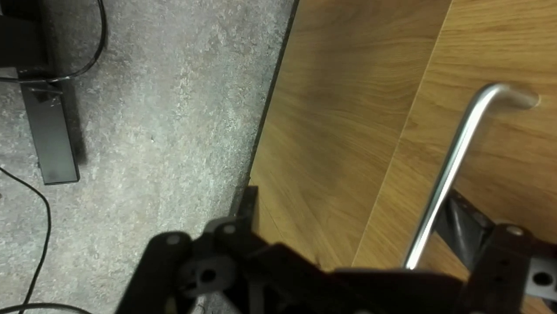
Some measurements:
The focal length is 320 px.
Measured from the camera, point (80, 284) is 0.88 m away.
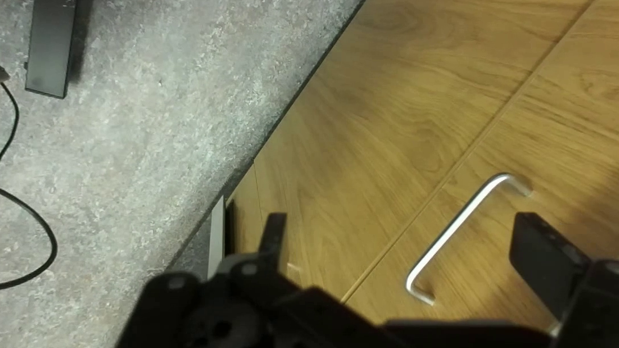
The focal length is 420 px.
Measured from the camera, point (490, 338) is 0.09 m away.
